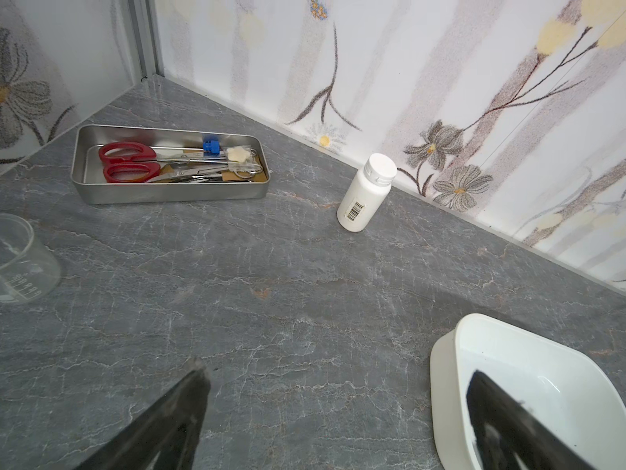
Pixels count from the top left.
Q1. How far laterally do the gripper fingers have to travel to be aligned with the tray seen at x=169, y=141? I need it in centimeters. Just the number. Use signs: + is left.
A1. +21.5

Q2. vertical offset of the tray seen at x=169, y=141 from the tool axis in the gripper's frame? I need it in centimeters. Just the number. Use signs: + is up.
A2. +3.3

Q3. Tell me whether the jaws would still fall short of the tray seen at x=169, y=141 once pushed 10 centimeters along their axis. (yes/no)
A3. Yes.

